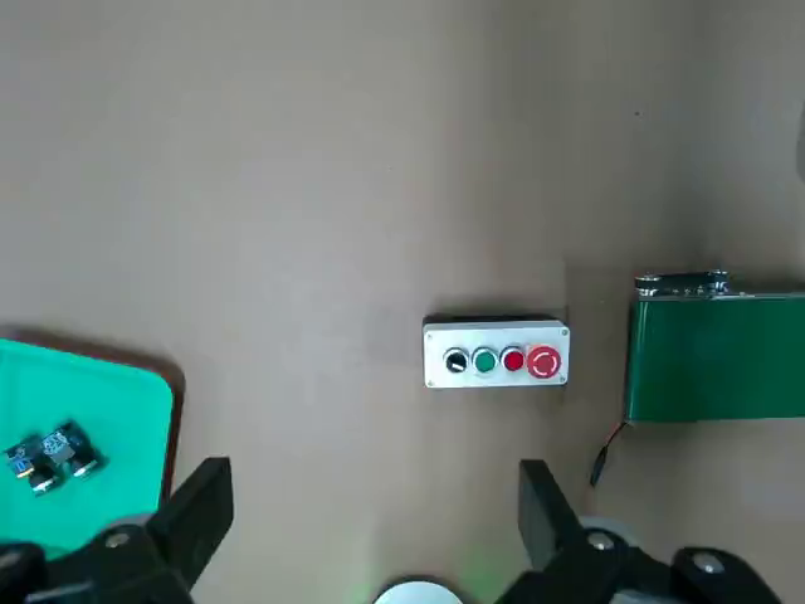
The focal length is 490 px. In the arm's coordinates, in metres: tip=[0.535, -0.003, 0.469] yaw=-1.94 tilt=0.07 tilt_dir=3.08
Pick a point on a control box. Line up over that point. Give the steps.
Control box: pixel (479, 352)
Where the gripper would land: (396, 277)
Error right in the image: about 0.097 m
Error up in the image: about -0.081 m
Image right, in the arm's axes = (cos(yaw), sin(yaw)) = (cos(-1.94), sin(-1.94)) = (-0.361, -0.933)
Image up, in the arm's axes = (-sin(yaw), cos(yaw)) = (0.933, -0.361)
Move = error right * image right + error up * image up = 0.097 * (-0.361, -0.933) + (-0.081) * (0.933, -0.361) = (-0.111, -0.061) m
Goal = tip + move = (0.535, -0.003) + (-0.111, -0.061) = (0.424, -0.064) m
Length of the move = sqrt((-0.111)^2 + (-0.061)^2) = 0.127 m
Lined up before the move (within 0.02 m)? 0.127 >= 0.02, so no
